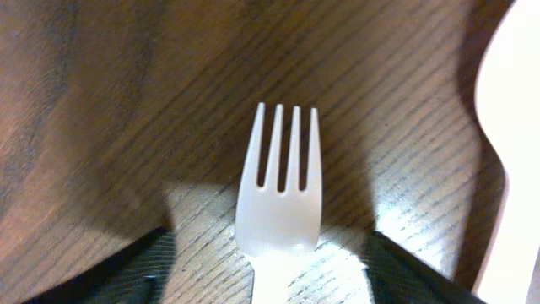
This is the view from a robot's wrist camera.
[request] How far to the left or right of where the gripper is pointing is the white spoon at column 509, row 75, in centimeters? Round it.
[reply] 7 centimeters to the right
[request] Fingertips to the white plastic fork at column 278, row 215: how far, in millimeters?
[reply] About 15 millimeters
